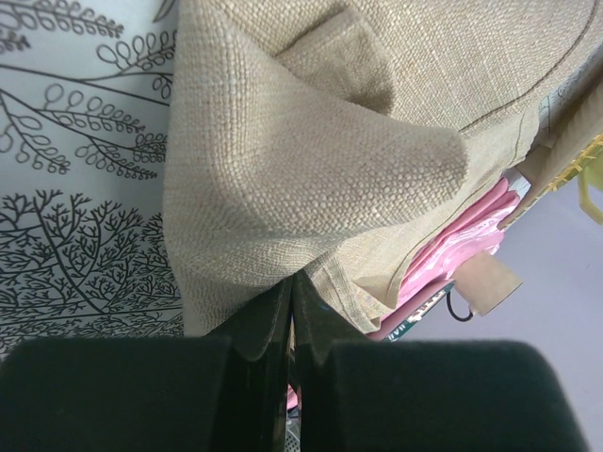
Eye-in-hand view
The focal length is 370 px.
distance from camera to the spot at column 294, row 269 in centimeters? 11 centimeters
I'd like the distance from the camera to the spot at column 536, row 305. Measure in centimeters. 76 centimeters
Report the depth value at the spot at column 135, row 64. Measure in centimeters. 6 centimeters
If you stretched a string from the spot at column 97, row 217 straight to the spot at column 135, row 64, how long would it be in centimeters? 4 centimeters
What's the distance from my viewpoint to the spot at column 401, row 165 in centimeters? 7 centimeters
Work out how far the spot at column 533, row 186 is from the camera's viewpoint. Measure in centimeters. 31 centimeters
